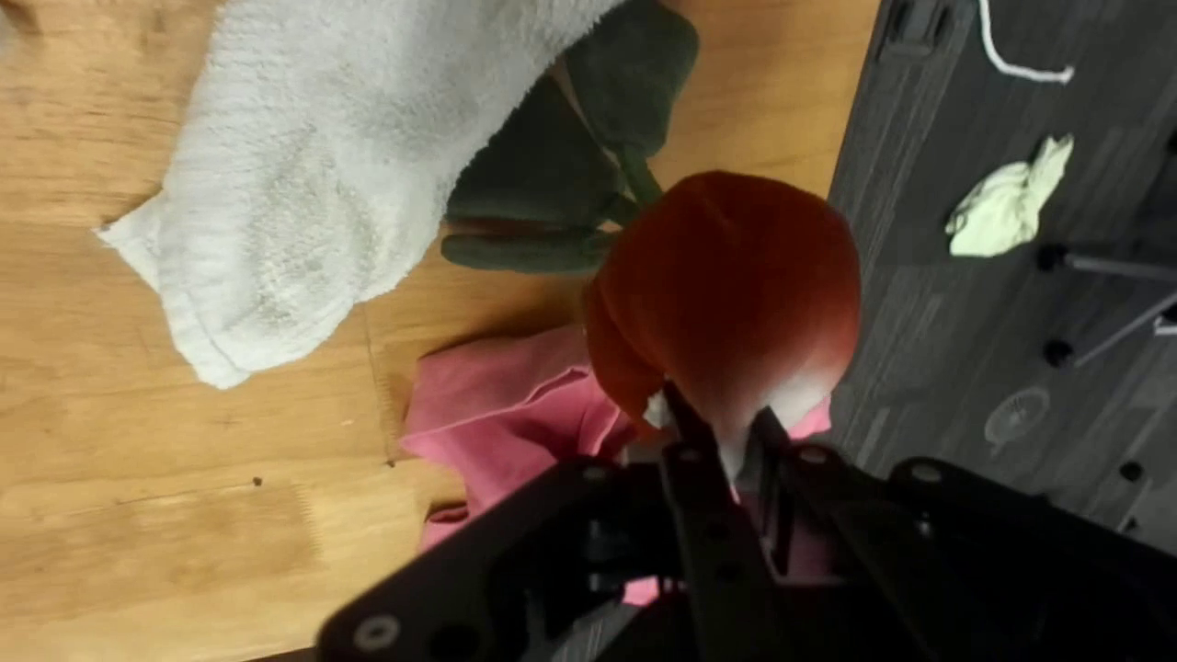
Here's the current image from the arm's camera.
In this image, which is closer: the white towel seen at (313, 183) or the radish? radish
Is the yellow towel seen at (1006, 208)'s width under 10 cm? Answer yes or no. no
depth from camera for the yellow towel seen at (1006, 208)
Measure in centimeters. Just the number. 134.3
